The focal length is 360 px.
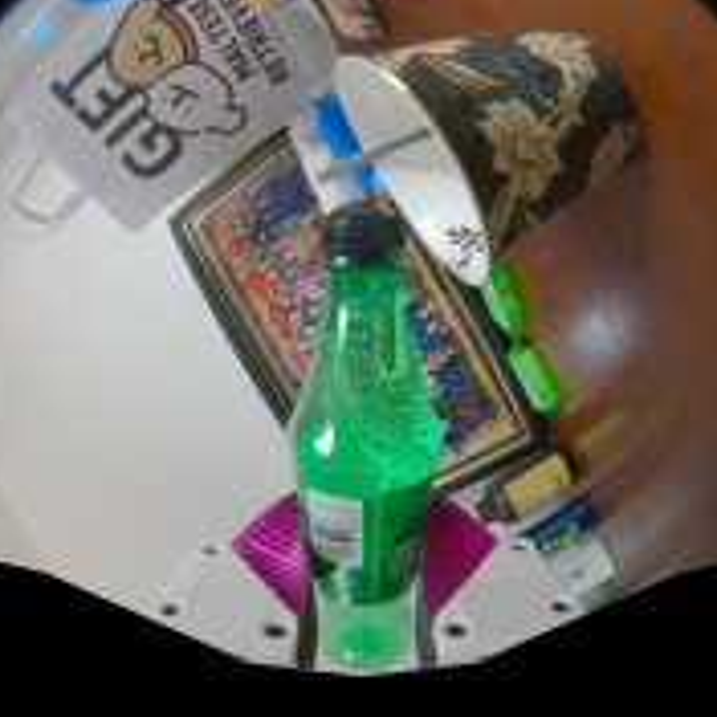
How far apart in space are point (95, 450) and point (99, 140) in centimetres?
71.3

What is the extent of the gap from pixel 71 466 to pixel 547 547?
109.3 centimetres

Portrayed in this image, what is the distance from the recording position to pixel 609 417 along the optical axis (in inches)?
9.84

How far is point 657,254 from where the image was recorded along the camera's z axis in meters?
0.112

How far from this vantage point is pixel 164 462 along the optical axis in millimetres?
655

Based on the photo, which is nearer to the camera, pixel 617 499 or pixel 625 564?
pixel 617 499

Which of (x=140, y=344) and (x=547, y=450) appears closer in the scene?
(x=547, y=450)

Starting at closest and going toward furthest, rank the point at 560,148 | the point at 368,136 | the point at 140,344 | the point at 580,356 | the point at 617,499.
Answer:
1. the point at 560,148
2. the point at 368,136
3. the point at 580,356
4. the point at 617,499
5. the point at 140,344

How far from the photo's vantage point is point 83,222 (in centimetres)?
57.6

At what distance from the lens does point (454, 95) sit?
6.5cm

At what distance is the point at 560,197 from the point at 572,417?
13.24 inches

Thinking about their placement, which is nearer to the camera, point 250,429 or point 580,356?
point 580,356

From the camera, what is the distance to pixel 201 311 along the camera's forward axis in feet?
1.937

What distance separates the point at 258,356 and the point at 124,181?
32.9 centimetres

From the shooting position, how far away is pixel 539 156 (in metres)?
0.074

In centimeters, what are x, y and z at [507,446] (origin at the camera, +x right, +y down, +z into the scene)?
(22.0, 13.1, 48.6)

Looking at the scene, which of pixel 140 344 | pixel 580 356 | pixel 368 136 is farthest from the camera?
pixel 140 344

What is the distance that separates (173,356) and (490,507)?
59.7 centimetres

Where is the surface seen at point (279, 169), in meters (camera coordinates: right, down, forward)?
(-0.120, -0.284, 0.474)

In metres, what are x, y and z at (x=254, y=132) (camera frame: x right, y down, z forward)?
(-0.127, -0.273, 0.355)

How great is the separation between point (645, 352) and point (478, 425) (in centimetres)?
35.5

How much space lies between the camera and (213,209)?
50.9cm

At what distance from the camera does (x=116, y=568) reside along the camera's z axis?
2.460 ft
